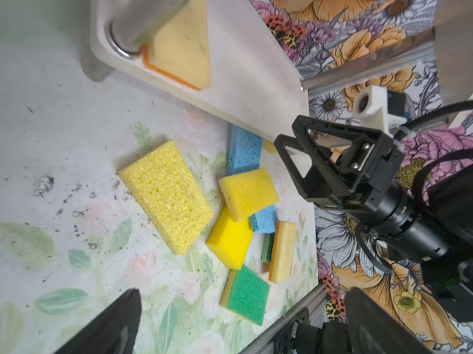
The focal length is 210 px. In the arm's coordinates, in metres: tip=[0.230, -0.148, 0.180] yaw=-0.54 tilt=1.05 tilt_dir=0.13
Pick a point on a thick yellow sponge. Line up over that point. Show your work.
Thick yellow sponge: pixel (158, 179)
Where the gripper would land: (90, 251)
Error right in the picture: about 0.061 m
Error up in the picture: about 0.070 m
Picture right, in the arm's axes = (cos(yaw), sin(yaw)) = (cos(-0.54), sin(-0.54)) = (0.858, -0.514)
Picture up, in the arm's axes = (-sin(yaw), cos(yaw)) = (0.514, 0.858)
Move = error right * picture right + error up * picture up = 0.061 * (0.858, -0.514) + 0.070 * (0.514, 0.858) = (0.088, 0.029) m
Target = tip + move = (0.230, -0.148) + (0.088, 0.029) = (0.318, -0.119) m
Length of the move = sqrt(0.088^2 + 0.029^2) = 0.093 m
Lined up before the move (within 0.02 m)? 0.093 >= 0.02, so no
